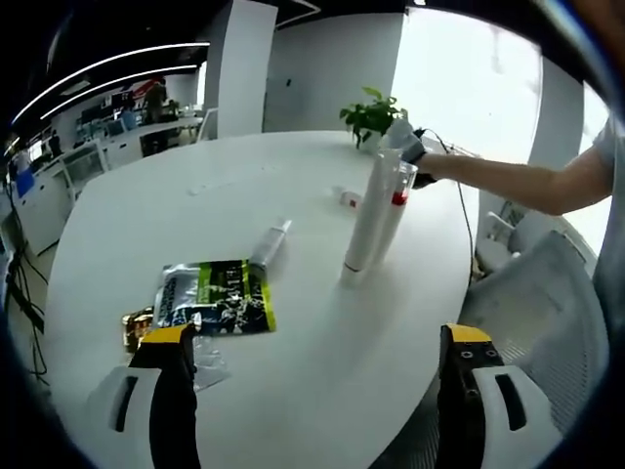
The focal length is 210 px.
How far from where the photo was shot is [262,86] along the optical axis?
2328 millimetres

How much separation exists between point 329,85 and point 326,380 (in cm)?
311.2

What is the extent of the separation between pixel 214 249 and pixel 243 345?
0.554ft

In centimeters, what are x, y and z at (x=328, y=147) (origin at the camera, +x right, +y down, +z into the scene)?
(6.0, -43.9, 97.0)

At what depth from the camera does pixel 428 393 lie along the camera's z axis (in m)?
0.158

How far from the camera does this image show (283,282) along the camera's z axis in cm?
27.5

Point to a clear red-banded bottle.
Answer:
(396, 196)

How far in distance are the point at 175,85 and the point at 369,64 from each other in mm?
4191

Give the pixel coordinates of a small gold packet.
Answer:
(131,328)

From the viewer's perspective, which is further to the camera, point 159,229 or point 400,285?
point 159,229

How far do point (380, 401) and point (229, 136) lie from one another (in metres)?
3.043

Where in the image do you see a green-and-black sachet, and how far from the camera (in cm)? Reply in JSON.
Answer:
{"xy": [214, 296], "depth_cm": 23.2}

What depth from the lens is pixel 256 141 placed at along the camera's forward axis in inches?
36.37

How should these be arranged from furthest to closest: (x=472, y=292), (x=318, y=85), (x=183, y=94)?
(x=183, y=94) > (x=318, y=85) > (x=472, y=292)

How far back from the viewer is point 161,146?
2.312 m

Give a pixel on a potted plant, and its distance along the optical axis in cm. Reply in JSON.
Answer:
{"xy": [370, 112], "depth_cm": 84.8}

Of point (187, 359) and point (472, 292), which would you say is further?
point (472, 292)

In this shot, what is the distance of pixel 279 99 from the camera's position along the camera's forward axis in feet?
9.447

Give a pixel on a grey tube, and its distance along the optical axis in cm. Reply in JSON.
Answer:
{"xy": [269, 241], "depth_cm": 29.5}

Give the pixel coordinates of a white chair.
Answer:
[547, 313]

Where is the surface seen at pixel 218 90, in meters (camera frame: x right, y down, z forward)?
(-1.255, -1.842, 1.942)

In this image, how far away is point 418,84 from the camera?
5.561 ft

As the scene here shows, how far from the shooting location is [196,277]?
0.814ft
